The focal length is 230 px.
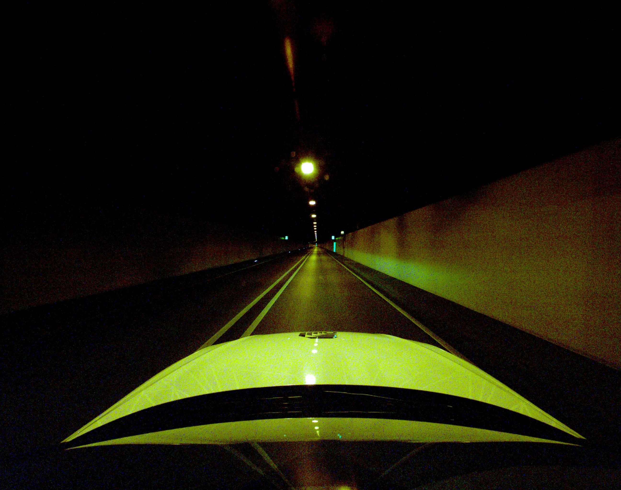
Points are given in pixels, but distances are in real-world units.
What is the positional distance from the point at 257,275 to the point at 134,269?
5075 mm

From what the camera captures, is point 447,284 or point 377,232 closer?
point 447,284

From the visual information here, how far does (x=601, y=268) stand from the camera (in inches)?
108

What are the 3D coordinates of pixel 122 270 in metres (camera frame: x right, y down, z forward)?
(-6.12, 0.83, 7.38)

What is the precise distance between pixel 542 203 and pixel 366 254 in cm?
1235

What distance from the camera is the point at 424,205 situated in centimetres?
734

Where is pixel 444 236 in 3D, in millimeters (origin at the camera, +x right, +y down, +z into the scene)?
(3443, -199, 6172)

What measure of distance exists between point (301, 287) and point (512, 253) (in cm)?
604

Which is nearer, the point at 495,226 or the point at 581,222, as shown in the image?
the point at 581,222

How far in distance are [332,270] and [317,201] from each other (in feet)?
19.7

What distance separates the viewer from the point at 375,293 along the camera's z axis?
23.6ft

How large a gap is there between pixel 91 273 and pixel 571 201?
400 inches

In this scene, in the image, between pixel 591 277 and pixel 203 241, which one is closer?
pixel 591 277

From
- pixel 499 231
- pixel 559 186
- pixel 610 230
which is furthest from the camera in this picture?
pixel 499 231

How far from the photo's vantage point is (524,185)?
3787 mm

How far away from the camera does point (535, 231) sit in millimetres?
3580

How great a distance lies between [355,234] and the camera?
68.0ft

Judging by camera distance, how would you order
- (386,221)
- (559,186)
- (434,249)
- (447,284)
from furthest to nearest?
1. (386,221)
2. (434,249)
3. (447,284)
4. (559,186)

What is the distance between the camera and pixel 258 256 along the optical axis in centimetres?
2464

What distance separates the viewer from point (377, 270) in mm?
12445

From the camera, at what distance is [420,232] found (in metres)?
7.61

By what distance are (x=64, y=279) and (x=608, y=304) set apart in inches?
394

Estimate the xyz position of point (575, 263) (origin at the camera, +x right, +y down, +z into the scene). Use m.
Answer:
(3.39, 0.26, 3.02)
